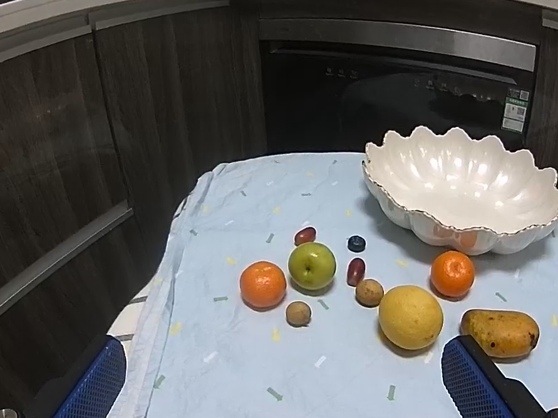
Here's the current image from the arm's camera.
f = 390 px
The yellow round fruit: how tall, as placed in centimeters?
4.6
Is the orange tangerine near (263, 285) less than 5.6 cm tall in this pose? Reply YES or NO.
YES
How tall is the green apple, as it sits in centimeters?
4.0
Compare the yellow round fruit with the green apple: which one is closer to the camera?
yellow round fruit
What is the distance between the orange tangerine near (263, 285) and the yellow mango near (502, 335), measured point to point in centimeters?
22.3
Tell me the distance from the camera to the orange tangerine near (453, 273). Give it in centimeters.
35.6
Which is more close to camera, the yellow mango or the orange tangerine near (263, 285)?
yellow mango
